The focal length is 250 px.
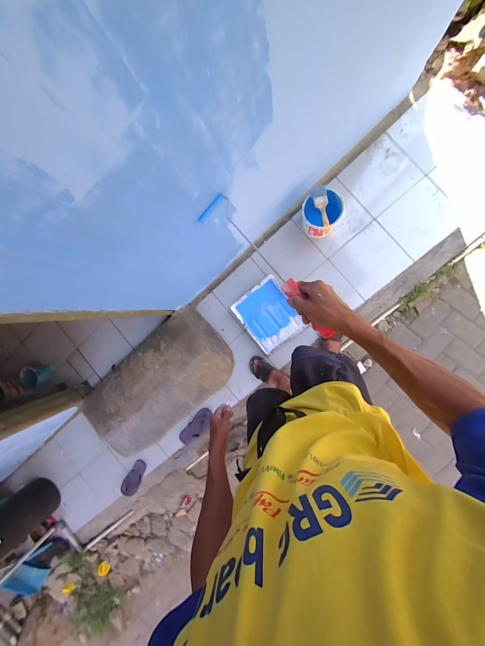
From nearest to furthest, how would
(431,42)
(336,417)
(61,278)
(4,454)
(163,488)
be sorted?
(336,417) → (61,278) → (431,42) → (4,454) → (163,488)

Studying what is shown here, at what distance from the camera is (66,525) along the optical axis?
1716 millimetres

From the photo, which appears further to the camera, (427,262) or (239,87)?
(427,262)

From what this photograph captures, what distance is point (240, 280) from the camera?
136.6 centimetres

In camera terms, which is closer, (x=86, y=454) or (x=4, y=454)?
(x=4, y=454)

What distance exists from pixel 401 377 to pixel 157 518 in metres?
1.940

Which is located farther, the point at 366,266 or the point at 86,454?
the point at 86,454

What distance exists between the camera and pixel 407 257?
123.4 centimetres

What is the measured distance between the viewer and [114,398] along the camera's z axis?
4.854 ft

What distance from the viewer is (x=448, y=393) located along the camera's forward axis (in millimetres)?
319

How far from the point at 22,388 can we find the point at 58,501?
81.4cm

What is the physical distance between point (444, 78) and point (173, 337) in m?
1.927

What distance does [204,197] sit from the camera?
2.378 ft

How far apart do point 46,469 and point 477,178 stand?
3.003 meters

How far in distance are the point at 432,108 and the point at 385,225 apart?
58.2 centimetres

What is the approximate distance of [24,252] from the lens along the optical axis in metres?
0.471

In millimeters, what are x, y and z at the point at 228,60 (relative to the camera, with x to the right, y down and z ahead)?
(-25, -476, 444)

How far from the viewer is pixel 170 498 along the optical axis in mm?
1649

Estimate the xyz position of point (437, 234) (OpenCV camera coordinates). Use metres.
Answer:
(0.958, -0.433, 1.207)

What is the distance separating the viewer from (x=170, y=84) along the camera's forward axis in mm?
409

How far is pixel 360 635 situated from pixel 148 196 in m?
0.695

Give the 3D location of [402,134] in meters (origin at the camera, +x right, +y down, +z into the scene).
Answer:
(0.789, -0.931, 1.212)

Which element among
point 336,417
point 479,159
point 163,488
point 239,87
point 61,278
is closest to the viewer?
point 336,417
